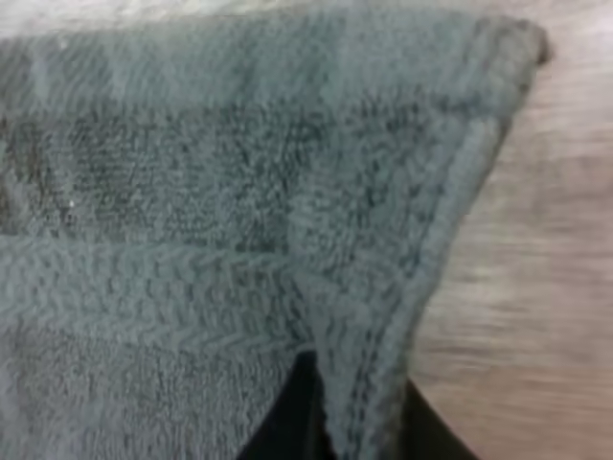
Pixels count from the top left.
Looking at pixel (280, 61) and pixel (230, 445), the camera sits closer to pixel (280, 61).
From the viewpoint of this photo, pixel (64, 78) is 13 cm away.
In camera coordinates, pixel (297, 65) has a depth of 11 cm.
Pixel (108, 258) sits 14 cm from the camera.
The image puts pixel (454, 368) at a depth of 12 cm.
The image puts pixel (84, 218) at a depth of 14 cm.
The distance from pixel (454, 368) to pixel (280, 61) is 7 cm.
